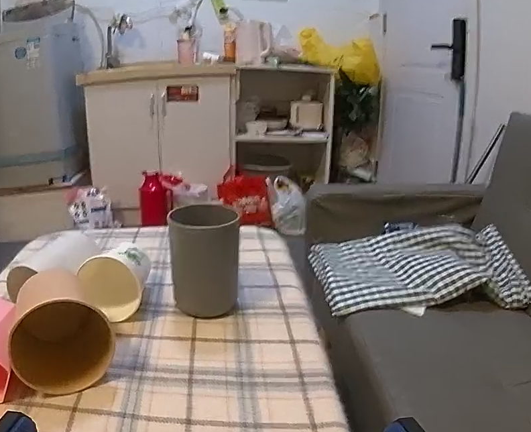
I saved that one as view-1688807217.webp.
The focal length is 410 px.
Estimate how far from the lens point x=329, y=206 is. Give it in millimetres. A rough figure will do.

1114

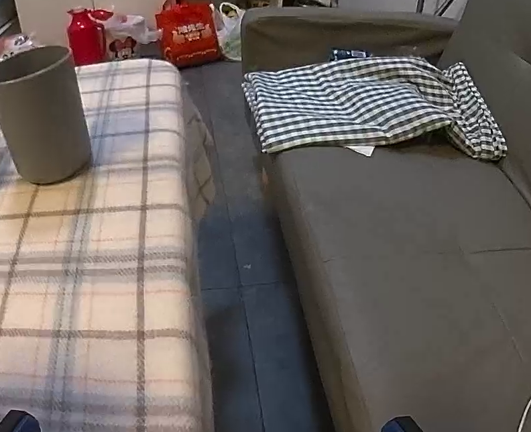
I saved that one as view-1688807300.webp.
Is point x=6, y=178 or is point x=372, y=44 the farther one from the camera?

point x=372, y=44

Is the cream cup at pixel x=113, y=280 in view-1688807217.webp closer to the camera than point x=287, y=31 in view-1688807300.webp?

Yes

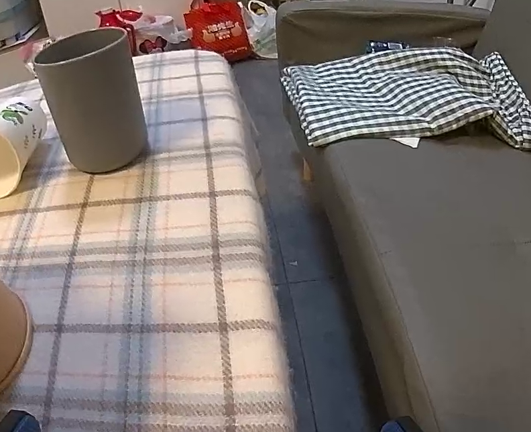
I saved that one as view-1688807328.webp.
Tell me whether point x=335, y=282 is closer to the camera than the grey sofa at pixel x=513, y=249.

No

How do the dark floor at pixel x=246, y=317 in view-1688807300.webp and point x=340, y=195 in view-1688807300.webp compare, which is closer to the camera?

point x=340, y=195 in view-1688807300.webp

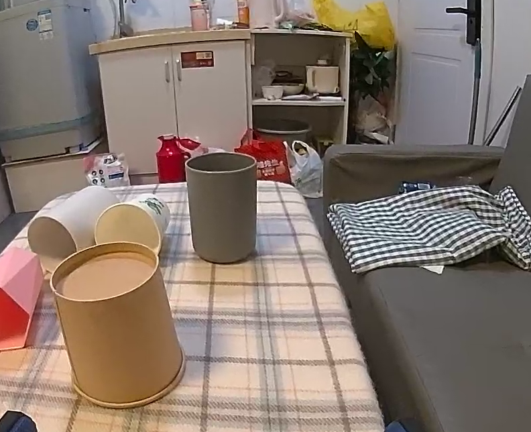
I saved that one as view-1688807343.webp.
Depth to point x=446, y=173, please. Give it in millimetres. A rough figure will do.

1118

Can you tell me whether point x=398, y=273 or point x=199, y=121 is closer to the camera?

point x=398, y=273

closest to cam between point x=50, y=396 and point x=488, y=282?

point x=50, y=396

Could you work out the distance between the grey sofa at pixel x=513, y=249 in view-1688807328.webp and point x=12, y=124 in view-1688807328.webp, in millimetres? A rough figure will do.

625

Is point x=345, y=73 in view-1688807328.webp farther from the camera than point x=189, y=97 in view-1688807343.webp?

No

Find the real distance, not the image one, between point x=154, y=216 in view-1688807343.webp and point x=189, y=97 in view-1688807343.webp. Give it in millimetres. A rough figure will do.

1609

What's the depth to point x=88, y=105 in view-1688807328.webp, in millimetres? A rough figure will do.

265

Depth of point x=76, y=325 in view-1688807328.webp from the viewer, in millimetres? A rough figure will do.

208

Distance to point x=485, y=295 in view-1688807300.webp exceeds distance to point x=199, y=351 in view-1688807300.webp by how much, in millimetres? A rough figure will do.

291

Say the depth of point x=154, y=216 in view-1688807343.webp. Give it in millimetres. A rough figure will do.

411

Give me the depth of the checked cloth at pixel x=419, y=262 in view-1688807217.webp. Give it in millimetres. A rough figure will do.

923

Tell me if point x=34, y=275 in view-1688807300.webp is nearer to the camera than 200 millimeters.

No

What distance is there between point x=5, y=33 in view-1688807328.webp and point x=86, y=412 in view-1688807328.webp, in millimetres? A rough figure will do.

1892

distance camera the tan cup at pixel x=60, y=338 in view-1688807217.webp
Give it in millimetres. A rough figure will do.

337

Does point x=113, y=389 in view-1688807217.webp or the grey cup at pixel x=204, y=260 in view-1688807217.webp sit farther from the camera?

grey cup at pixel x=204, y=260 in view-1688807217.webp

